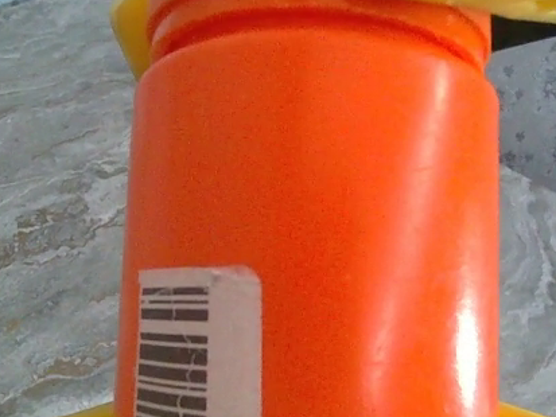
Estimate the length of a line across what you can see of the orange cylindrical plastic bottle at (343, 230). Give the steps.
Physical span ~ 4.7 cm
Edges: (127, 229), (497, 231)
Span in pixels = sqrt((497 - 127)**2 + (231 - 229)**2) = 370 px
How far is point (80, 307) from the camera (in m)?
0.32
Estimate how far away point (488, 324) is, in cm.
6.6
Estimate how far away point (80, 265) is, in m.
0.34
